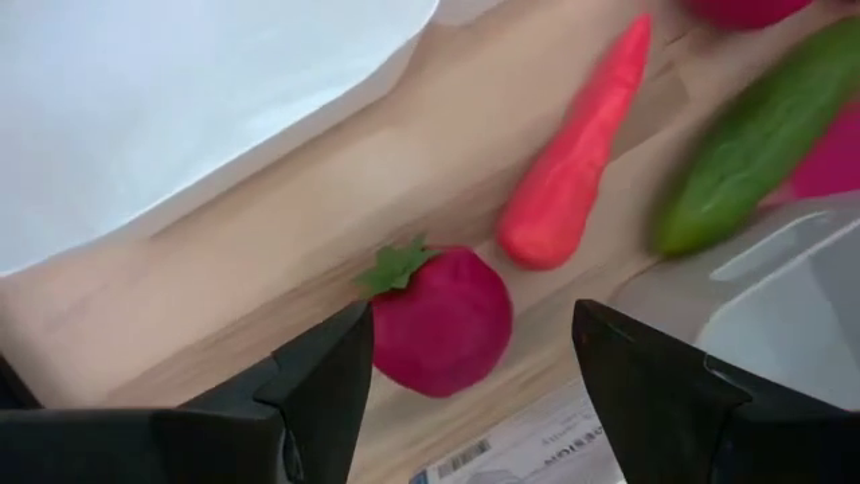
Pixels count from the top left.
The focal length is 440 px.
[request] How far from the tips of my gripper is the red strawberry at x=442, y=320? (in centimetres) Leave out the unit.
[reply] 6.6
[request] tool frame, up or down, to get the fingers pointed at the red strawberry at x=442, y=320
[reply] down
